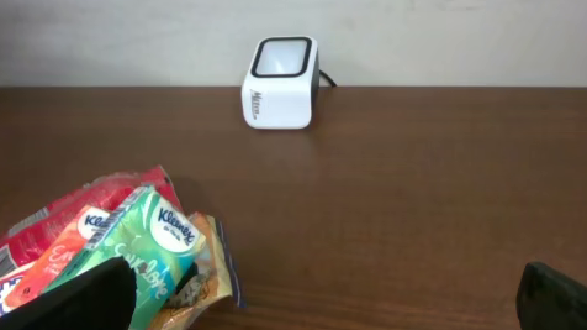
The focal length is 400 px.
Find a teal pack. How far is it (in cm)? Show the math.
Position in the image: (148, 234)
Edges: (93, 234), (166, 298)
Size in the image = sqrt((166 - 93)**2 + (298 - 234)**2) = 97 px
Real size ~ 5.6 cm
Distance from the camera = focal length * real size / size in the image = 400 * 5.6 / 97 = 23.1 cm
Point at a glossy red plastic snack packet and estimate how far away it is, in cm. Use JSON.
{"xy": [27, 239], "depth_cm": 30.8}
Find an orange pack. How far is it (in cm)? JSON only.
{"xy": [83, 226], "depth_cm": 26.2}
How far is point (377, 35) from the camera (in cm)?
59.4
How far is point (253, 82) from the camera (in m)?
0.51
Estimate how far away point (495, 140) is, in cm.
46.9
